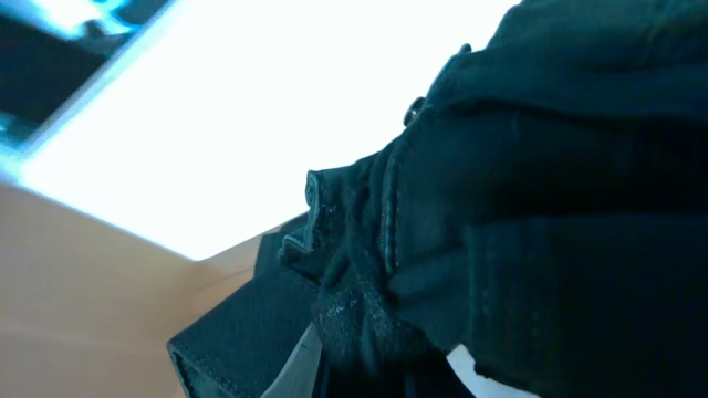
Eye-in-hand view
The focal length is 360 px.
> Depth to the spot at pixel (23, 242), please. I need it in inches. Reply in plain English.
From the viewpoint of this photo, the spot at pixel (23, 242) is 22.8 in away.
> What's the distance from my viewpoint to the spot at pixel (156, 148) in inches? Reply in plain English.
Seen from the camera, the spot at pixel (156, 148) lies at a depth of 22.2 in.
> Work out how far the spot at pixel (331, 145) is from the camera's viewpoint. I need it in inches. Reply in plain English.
In camera coordinates, the spot at pixel (331, 145) has a depth of 22.4 in.
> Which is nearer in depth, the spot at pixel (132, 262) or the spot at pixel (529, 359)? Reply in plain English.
Of the spot at pixel (132, 262) and the spot at pixel (529, 359), nearest the camera position is the spot at pixel (529, 359).
